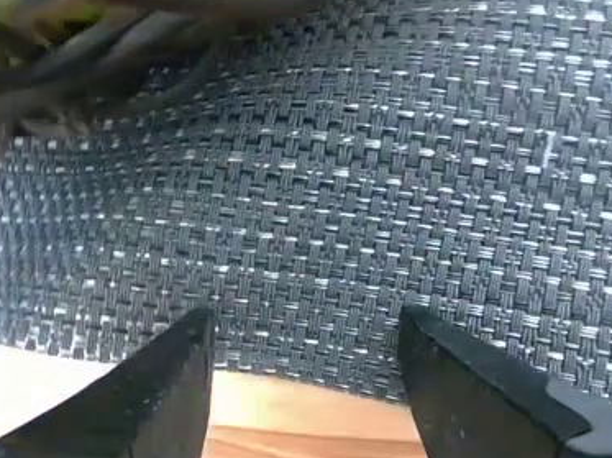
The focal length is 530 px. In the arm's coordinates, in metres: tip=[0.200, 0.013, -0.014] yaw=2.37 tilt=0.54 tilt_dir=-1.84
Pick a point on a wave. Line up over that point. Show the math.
Wave: at (233, 153)
Where the gripper would land: (318, 327)
Offset right in the image ≈ -0.019 m
Offset up in the image ≈ 0.039 m
Image right, in the arm's axes = (cos(yaw), sin(yaw)) = (cos(2.37), sin(2.37)) = (-0.717, 0.697)
Image up, in the arm's axes = (-sin(yaw), cos(yaw)) = (-0.697, -0.717)
Move = offset right × image right + offset up × image up = -0.019 × (-0.717, 0.697) + 0.039 × (-0.697, -0.717) = (-0.014, -0.041) m
New position = tip + move = (0.200, 0.013) + (-0.014, -0.041) = (0.186, -0.028) m
Length of the move = √((-0.014)² + (-0.041)²) = 0.043 m
Lined up to begin with (within 0.02 m)? 0.043 ≥ 0.02, so no
